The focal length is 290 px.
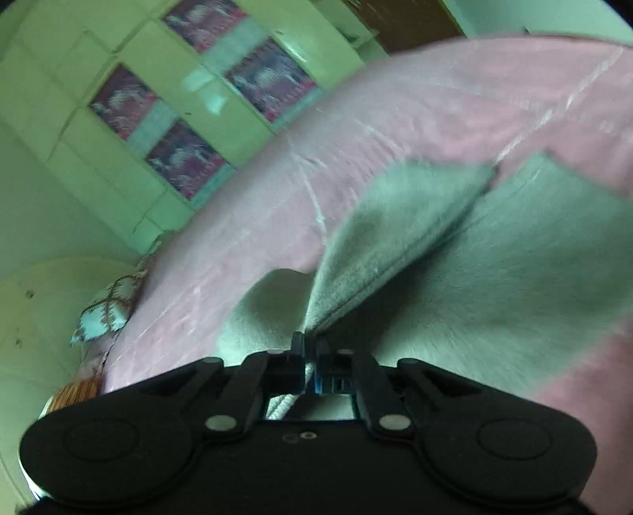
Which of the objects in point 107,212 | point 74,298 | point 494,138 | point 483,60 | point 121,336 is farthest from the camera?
point 107,212

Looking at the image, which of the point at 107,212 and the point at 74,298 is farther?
the point at 107,212

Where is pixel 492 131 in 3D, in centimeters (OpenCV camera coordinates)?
(19.1, -14.8, 24.2)

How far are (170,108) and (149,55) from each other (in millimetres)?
418

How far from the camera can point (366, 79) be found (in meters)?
0.760

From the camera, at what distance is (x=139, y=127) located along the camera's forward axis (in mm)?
1538

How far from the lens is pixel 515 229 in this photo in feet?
0.537

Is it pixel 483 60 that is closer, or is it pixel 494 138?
pixel 494 138

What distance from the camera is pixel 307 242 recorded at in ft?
1.220

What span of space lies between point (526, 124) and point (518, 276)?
0.183 meters

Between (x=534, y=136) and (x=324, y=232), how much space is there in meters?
0.265

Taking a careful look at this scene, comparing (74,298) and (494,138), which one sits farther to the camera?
(74,298)

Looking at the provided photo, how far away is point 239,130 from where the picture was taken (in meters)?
1.690

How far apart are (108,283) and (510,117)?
1.993 metres

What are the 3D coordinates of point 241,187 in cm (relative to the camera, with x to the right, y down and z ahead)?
(-21.2, -26.2, 87.1)

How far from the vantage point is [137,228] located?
193.6cm

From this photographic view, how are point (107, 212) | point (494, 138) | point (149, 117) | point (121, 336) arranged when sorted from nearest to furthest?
point (494, 138)
point (121, 336)
point (149, 117)
point (107, 212)

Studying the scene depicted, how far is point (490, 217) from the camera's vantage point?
0.560 ft

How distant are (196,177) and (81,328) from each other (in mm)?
1233

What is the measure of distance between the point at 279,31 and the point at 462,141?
1.751m

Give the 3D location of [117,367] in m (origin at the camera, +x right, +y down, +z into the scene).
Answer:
(-0.565, 0.278, 0.702)

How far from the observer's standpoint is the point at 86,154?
1.532m

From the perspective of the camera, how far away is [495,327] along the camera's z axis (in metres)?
0.144
